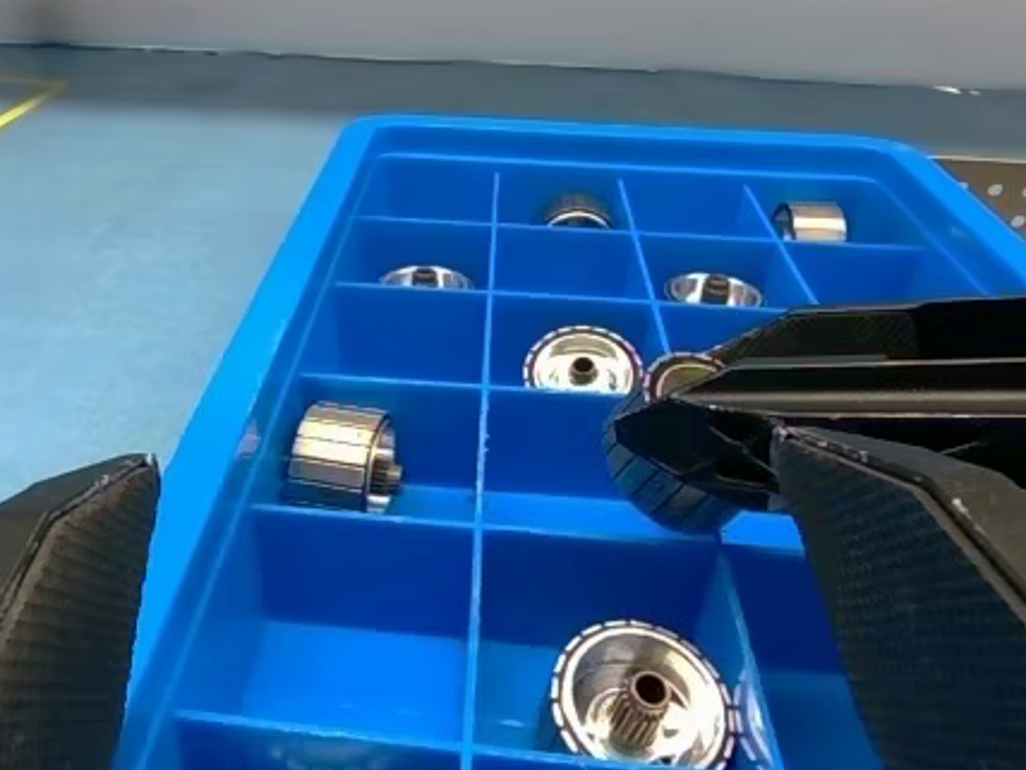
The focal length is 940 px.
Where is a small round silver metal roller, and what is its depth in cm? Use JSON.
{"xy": [593, 361], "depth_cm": 27.0}
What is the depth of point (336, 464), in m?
0.229
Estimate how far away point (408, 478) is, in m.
0.259
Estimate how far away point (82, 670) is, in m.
0.079
